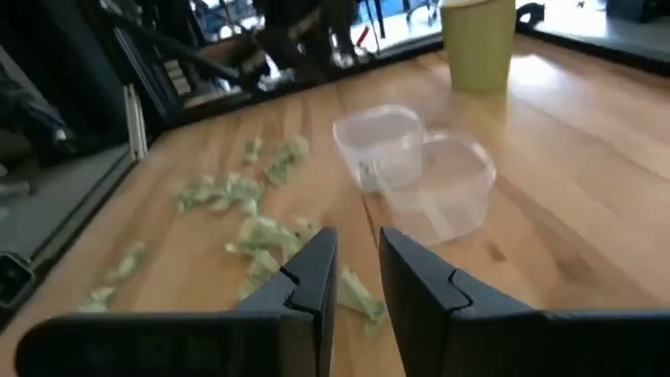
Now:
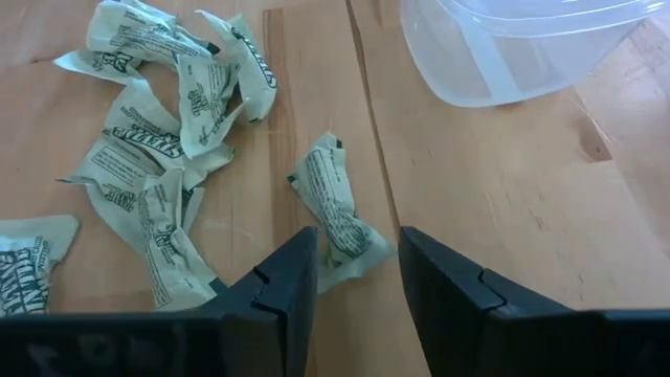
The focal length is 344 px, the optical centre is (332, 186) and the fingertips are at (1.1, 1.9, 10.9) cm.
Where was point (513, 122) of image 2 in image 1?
[453, 249]
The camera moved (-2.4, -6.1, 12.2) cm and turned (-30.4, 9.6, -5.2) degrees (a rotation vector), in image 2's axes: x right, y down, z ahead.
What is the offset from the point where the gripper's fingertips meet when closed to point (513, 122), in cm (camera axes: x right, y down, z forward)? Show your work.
Match in image 1: (453, 249)
Lens distortion: small
Without the rotation = (453, 249) rotated by (30.4, -9.6, 5.2) degrees = (396, 70)
Parallax in x = 396 - 513 = -117 px
Pixels from centre = 396 - 332 = 64 px
Depth = (focal length * move right - pixels from centre * move ahead) / parallax = (344 * (-2.4) - 64 * 12.2) / (-117) = (-825.6 - 780.8) / (-117) = -1606.4 / (-117) = 13.7 cm
Right of the camera = (x - centre x) * depth / focal length = (513 - 332) * 13.7 / 344 = 7.2 cm
Down from the camera = (y - centre y) * depth / focal length = (122 - 186) * 13.7 / 344 = -2.5 cm
Offset = (right, down, depth) - fingertips = (7.2, -2.5, 13.7) - (1.1, 1.9, 10.9) = (6.1, -4.4, 2.8) cm
Between the fingers? no
